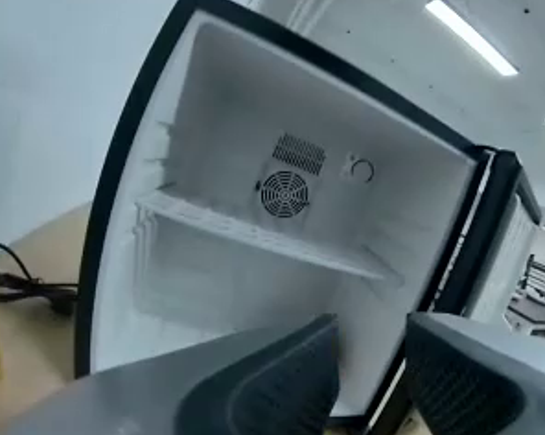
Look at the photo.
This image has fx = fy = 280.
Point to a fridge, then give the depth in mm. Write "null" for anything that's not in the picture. (271, 190), 463 millimeters
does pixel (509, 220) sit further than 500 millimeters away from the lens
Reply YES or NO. NO
